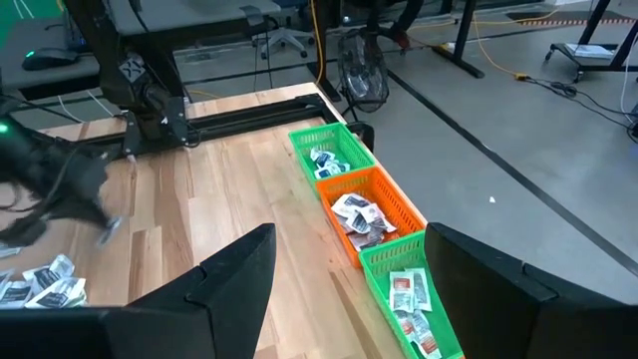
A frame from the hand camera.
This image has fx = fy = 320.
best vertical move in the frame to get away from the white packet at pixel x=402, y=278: up
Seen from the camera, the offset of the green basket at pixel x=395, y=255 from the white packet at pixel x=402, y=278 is 0.009 m to the left, 0.031 m up and 0.002 m forward.
